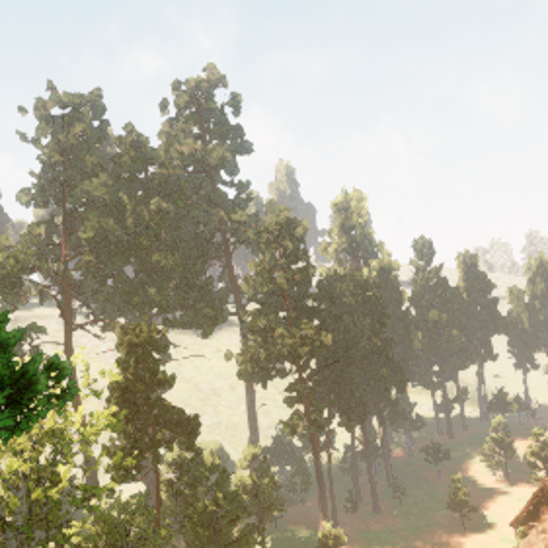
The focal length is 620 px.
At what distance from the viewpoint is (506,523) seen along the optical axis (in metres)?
69.2

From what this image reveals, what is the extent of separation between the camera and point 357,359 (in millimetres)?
78347

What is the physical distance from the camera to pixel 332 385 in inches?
2885

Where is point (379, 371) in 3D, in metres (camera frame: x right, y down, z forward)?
(13.77, 12.47, 79.30)

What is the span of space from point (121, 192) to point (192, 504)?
36.9 metres

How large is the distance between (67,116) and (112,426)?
43.1 m

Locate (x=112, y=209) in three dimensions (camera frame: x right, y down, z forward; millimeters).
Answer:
(-18894, -7675, 75688)

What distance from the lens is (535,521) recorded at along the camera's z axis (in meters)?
59.0

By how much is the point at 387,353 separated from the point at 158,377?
3235 cm

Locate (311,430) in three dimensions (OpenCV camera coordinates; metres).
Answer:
(4.14, 16.25, 65.33)

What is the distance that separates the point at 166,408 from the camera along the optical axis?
175ft

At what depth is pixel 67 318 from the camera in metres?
72.6

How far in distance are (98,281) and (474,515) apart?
5248 cm

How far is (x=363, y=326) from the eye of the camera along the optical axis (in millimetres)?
76752

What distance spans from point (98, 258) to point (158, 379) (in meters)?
23.6

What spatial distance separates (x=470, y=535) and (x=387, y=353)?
2188 cm

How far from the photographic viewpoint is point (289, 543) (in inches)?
2648

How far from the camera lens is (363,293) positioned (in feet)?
259
